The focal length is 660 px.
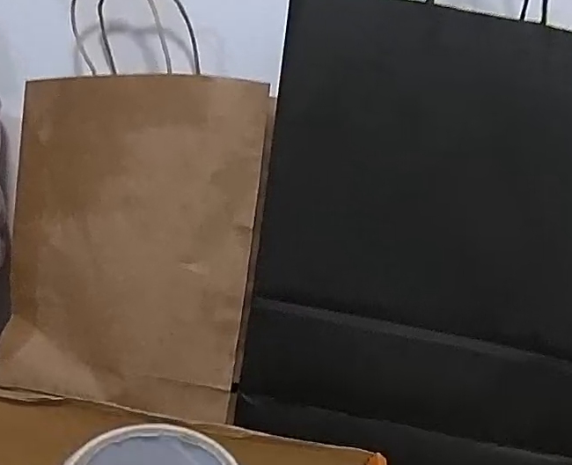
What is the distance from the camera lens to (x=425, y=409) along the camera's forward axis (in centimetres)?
39.6

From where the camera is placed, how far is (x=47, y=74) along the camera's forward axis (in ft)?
1.722

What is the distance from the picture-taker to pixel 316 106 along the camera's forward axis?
39.2cm

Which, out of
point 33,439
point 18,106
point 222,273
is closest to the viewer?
point 33,439

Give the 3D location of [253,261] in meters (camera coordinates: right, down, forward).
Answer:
(-0.023, 0.020, 0.457)

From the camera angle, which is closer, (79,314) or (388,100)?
(388,100)

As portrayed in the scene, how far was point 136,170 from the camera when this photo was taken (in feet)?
1.504

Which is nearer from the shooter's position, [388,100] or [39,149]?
[388,100]

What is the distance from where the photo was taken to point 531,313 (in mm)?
381

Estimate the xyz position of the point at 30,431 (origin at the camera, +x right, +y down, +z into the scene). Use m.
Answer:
(-0.152, 0.118, 0.357)

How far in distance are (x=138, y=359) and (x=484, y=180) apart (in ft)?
0.871

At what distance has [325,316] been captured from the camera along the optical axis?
0.402 meters

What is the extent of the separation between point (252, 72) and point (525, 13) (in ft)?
0.726

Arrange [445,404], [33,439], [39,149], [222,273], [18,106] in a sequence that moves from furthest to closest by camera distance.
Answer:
[18,106]
[39,149]
[222,273]
[445,404]
[33,439]

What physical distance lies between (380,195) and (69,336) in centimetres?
25.8

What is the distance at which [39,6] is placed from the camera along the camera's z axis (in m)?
0.516

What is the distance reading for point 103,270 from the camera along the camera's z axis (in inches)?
18.17

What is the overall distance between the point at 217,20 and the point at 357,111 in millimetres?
173

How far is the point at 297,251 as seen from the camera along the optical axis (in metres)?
0.401

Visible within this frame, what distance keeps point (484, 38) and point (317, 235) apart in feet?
0.530

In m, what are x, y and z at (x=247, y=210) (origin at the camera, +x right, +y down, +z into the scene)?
(-0.026, -0.015, 0.450)

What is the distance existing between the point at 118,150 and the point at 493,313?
0.280 m

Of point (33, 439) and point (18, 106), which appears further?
point (18, 106)
